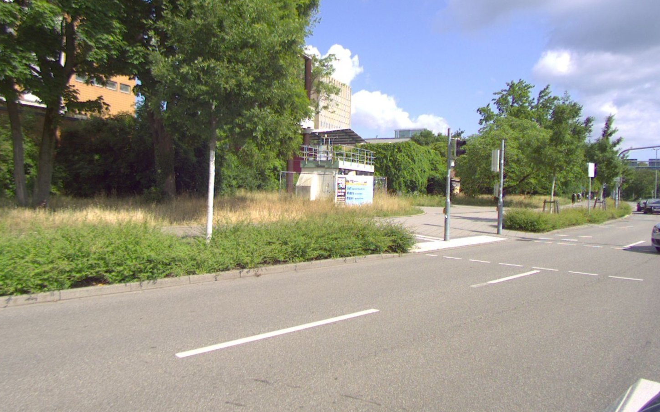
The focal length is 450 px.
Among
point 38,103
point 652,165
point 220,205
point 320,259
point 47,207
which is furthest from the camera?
point 652,165

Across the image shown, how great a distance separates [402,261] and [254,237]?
3487 mm

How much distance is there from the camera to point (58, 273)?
632 centimetres

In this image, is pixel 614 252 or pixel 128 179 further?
pixel 128 179

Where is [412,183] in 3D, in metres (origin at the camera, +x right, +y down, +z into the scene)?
(8.14, -2.21, 46.36)

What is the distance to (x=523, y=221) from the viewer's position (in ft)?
64.7

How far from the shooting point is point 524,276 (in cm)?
884

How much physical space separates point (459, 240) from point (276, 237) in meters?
7.51

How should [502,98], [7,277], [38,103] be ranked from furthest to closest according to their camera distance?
[502,98]
[38,103]
[7,277]

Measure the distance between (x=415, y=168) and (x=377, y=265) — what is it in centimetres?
3744

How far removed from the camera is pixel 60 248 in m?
6.50

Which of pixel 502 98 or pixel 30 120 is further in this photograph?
pixel 502 98

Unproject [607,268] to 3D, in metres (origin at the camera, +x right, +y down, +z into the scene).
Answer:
(5.72, 1.25, 10.01)

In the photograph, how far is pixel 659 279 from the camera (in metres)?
8.80

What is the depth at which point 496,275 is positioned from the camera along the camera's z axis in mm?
8908

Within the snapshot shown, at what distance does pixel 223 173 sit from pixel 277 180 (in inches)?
969

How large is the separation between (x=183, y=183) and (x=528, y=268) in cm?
2166

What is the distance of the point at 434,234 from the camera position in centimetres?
1607

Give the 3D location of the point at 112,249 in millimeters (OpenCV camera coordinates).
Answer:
(-3450, 665, 6864)

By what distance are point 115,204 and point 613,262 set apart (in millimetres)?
17031

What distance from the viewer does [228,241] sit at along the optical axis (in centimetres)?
877

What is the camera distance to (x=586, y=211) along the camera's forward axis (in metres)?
24.2

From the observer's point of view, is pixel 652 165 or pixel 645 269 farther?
pixel 652 165
